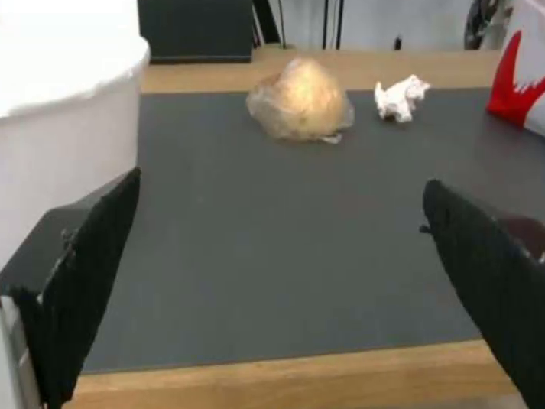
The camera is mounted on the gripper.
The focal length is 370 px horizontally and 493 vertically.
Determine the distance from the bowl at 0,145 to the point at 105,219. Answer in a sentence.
The direct distance between the bowl at 0,145 and the point at 105,219 works out to 130 mm.

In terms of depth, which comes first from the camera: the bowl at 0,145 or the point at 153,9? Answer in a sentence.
From the camera's viewpoint, the closer of the bowl at 0,145 and the point at 153,9 is the bowl at 0,145.

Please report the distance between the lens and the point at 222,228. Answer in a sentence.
The distance between the lens and the point at 222,228 is 287 mm.

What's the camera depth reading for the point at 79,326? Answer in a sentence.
The distance between the lens and the point at 79,326 is 89 mm.

